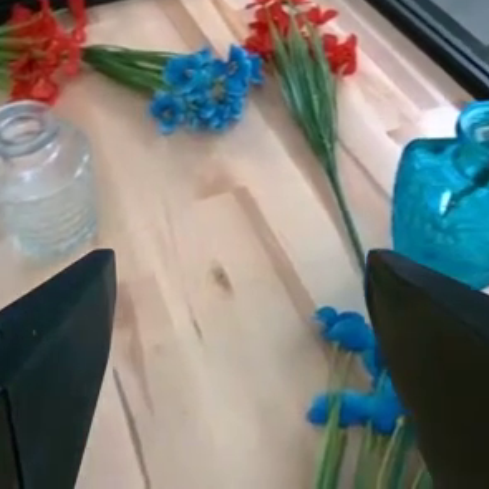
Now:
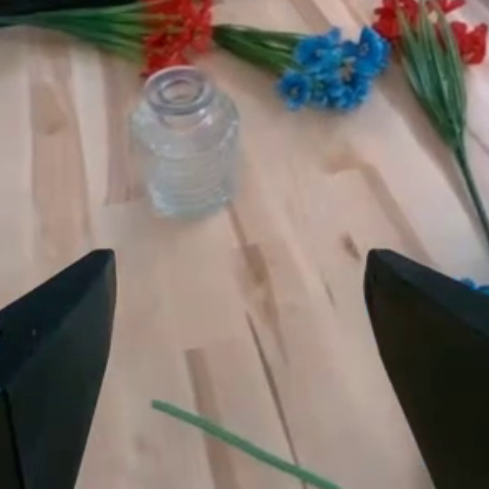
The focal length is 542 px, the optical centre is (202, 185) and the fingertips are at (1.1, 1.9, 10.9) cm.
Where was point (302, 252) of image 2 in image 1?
[170, 287]
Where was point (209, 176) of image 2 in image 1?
[64, 215]
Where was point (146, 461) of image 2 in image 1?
out of view
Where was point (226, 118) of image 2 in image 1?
[73, 155]
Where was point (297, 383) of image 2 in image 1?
[162, 432]
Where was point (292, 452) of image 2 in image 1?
out of view
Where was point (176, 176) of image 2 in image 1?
[26, 219]
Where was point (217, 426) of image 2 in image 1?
out of view
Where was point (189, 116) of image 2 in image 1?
[33, 155]
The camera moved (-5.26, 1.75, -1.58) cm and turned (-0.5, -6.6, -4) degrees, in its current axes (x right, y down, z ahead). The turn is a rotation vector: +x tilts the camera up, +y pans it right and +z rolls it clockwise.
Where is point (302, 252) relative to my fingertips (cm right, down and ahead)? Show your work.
Same point in image 1: (170, 287)
Lens distortion: small
With the camera's turn undone = (170, 287) rotated by (0.5, 6.6, 4) degrees = (226, 282)
Disparity in x = 226 − 302 = -76 px
Pixels from centre = 226 − 202 = 24 px
Depth = (focal length × move right − pixels from centre × move ahead) / disparity = (542 × (-5.26) − 24 × (-1.58)) / (-76) = (-2850.92 − (-37.92)) / (-76) = -2813 / (-76) = 37.0 cm
Right of the camera = (x − centre x) × depth / focal length = (302 − 202) × 37.0 / 542 = 6.8 cm
Down from the camera = (y − centre y) × depth / focal length = (252 − 185) × 37.0 / 542 = 4.6 cm
From the fingertips = (right, down, depth) − fingertips = (6.8, 4.6, 37.0) − (1.1, 1.9, 10.9) = (5.7, 2.7, 26.1) cm
Is that point where the fingertips would close? no
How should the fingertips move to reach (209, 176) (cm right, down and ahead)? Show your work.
Same point in image 1: (64, 215)
Lens distortion: small
With the camera's turn undone = (64, 215) rotated by (0.5, 6.6, 4) degrees = (127, 202)
Disparity in x = 127 − 209 = -82 px
Pixels from centre = 127 − 202 = -75 px
Depth = (focal length × move right − pixels from centre × move ahead) / disparity = (542 × (-5.26) − (-75) × (-1.58)) / (-82) = (-2850.92 − 118.5) / (-82) = -2969.42 / (-82) = 36.2 cm
Right of the camera = (x − centre x) × depth / focal length = (209 − 202) × 36.2 / 542 = 0.5 cm
Down from the camera = (y − centre y) × depth / focal length = (176 − 185) × 36.2 / 542 = -0.6 cm
From the fingertips = (right, down, depth) − fingertips = (0.5, -0.6, 36.2) − (1.1, 1.9, 10.9) = (-0.6, -2.5, 25.3) cm
Is that point where the fingertips would close? no
